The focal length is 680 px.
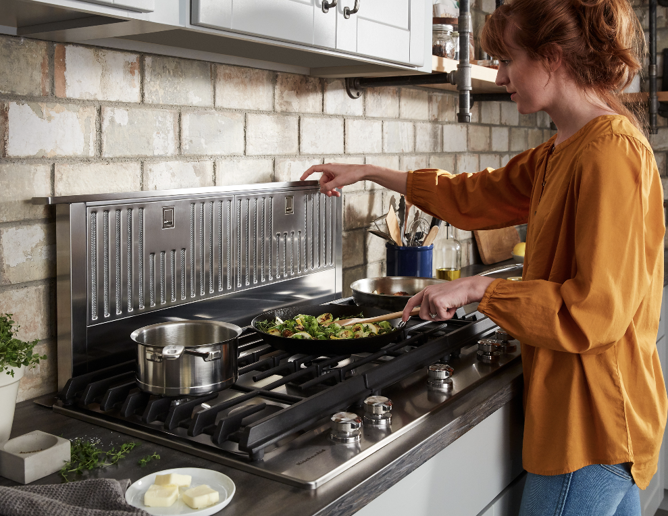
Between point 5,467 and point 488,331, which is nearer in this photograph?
point 5,467

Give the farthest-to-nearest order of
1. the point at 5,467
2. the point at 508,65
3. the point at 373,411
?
the point at 508,65
the point at 373,411
the point at 5,467

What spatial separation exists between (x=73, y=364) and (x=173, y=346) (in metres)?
0.32

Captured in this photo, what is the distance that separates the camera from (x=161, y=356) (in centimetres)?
113

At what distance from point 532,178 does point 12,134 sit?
118 centimetres

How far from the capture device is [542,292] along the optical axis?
45.6 inches

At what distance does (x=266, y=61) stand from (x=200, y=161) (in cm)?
33

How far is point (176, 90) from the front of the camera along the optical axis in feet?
5.18

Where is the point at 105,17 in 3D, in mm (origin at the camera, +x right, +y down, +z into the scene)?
(-367, -386, 1090)

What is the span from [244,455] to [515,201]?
3.55ft

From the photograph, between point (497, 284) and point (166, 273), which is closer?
point (497, 284)

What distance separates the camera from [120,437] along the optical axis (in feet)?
3.60

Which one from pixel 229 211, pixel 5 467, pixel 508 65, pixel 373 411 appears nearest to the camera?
pixel 5 467

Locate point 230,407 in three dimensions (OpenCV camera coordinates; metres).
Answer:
(-0.17, 0.25, 1.14)

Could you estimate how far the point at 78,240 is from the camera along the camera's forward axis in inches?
51.9

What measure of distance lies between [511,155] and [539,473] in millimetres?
2221

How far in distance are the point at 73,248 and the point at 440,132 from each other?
173cm

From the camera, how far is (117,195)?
1386mm

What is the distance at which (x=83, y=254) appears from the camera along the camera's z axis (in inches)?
52.4

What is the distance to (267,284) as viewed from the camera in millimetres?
1819

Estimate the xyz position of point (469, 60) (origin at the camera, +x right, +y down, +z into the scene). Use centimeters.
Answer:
(44, -64, 220)

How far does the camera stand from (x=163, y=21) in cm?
110

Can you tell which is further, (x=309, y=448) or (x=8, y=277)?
(x=8, y=277)
